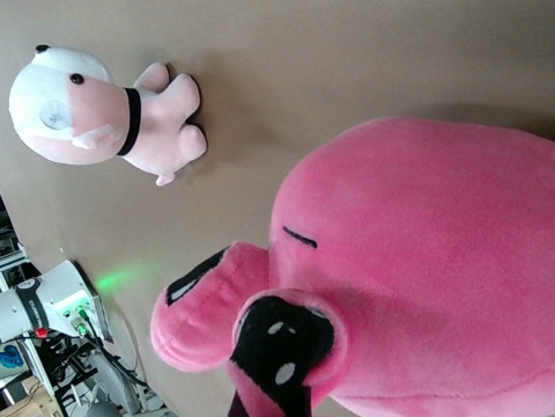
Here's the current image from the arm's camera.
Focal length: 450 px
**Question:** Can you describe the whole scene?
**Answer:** Two stuffed toys lie on a plain brownish surface: a small pale pink and white dog and a much larger bright pink toy. At the lower left there is white robotic-looking equipment with cables and a green glow.

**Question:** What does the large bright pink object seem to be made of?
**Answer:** It seems to be made of soft, plush fabric.

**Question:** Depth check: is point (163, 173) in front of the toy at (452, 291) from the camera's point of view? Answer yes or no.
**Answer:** no

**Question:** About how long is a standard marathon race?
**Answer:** A standard marathon is about 42.2 kilometres long.

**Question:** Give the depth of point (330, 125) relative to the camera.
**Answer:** 38.2 cm

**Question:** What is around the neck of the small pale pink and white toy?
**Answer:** A black collar is around its neck.

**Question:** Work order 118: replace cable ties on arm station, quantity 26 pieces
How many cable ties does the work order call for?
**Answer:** 26 pieces

